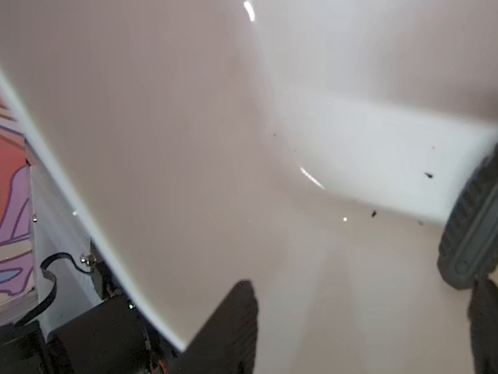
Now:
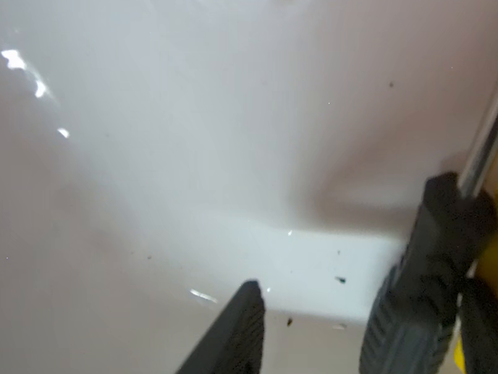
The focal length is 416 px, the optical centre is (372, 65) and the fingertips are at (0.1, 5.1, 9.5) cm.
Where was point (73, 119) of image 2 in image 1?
[254, 0]
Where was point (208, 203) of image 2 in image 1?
[340, 87]
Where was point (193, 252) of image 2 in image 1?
[310, 135]
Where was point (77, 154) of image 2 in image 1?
[247, 31]
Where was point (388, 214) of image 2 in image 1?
[492, 105]
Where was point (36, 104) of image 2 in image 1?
out of view
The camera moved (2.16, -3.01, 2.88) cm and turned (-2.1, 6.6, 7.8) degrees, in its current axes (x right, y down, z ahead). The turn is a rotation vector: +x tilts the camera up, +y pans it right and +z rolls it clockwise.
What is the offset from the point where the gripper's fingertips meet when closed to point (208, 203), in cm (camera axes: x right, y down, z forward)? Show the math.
Match in image 1: (340, 87)
Lens distortion: small
Without the rotation = (340, 87) rotated by (2.1, -6.6, -7.8) degrees = (294, 79)
Parallax in y = 79 - 203 = -124 px
Pixels from centre = 79 - 65 = 14 px
Depth = (focal length * move down - pixels from centre * move ahead) / parallax = (416 * (-3.01) - 14 * 2.88) / (-124) = (-1252.16 - 40.32) / (-124) = -1292.48 / (-124) = 10.4 cm
Right of the camera ≈ -4.1 cm
Down from the camera ≈ 3.2 cm
Offset = (right, down, depth) - fingertips = (-4.1, 3.2, 10.4) - (0.1, 5.1, 9.5) = (-4.2, -1.9, 0.9) cm
Would closing now pinch that exact spot? no
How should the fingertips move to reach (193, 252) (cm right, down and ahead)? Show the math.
Match in image 1: (310, 135)
Lens distortion: small
Without the rotation = (310, 135) rotated by (2.1, -6.6, -7.8) degrees = (270, 132)
Parallax in y = 132 - 252 = -120 px
Pixels from centre = 132 - 65 = 67 px
Depth = (focal length * move down - pixels from centre * move ahead) / parallax = (416 * (-3.01) - 67 * 2.88) / (-120) = (-1252.16 - 192.96) / (-120) = -1445.12 / (-120) = 12.0 cm
Right of the camera ≈ -5.2 cm
Down from the camera ≈ 5.0 cm
Offset = (right, down, depth) - fingertips = (-5.2, 5.0, 12.0) - (0.1, 5.1, 9.5) = (-5.3, -0.1, 2.5) cm
Would closing now pinch that exact spot? no
